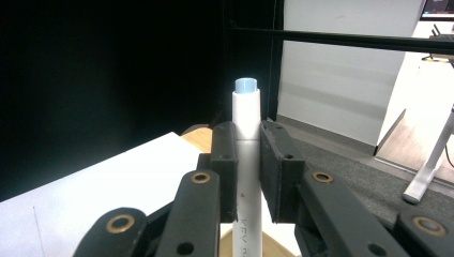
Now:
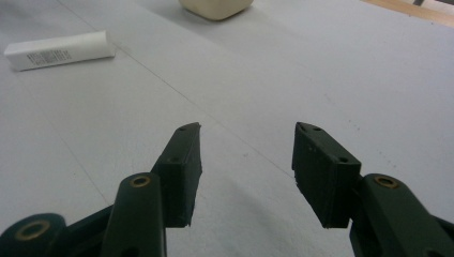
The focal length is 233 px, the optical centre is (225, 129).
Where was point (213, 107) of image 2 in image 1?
out of view
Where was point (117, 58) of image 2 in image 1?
out of view
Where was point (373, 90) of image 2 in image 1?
out of view
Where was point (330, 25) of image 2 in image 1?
out of view
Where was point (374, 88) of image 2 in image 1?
out of view
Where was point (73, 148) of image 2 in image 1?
out of view
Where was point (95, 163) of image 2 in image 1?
out of view
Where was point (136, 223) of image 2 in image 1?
on the gripper
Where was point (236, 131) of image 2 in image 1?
out of view
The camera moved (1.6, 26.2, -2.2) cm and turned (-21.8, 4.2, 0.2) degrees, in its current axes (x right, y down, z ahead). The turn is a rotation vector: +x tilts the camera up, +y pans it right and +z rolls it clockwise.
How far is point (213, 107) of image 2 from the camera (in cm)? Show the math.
In image 1: out of view, so can't triangulate
Estimated depth ≈ 19.0 cm
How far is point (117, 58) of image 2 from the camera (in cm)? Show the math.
In image 1: out of view, so can't triangulate
Estimated depth ≈ 23.3 cm
